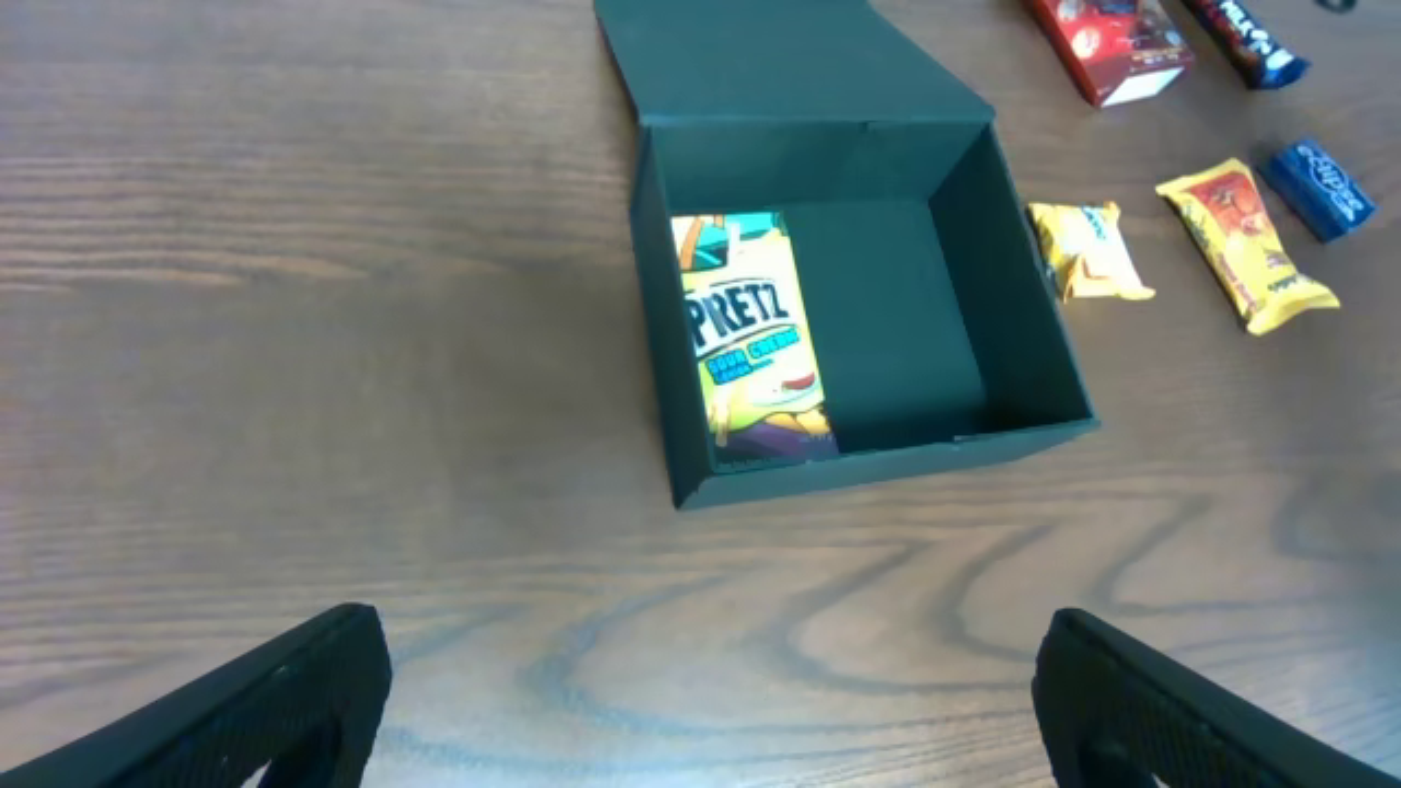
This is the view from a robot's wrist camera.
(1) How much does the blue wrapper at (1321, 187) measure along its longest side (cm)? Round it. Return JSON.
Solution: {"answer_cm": 8}
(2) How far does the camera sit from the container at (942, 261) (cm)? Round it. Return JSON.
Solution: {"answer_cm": 45}
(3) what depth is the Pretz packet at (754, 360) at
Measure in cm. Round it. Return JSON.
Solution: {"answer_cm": 37}
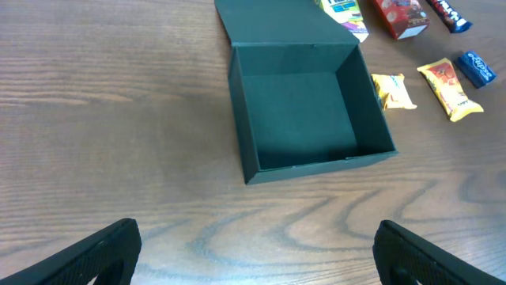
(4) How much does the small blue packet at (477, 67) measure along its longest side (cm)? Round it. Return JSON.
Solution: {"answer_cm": 8}
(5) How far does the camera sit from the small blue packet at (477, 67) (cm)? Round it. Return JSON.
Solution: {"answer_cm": 51}
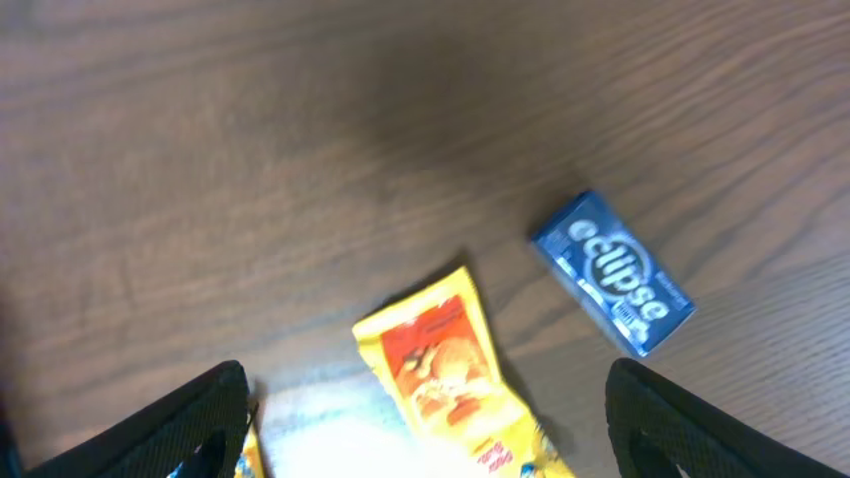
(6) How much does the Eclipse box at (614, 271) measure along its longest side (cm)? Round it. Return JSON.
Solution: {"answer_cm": 8}
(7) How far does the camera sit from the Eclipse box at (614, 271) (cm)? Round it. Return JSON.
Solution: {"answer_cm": 21}
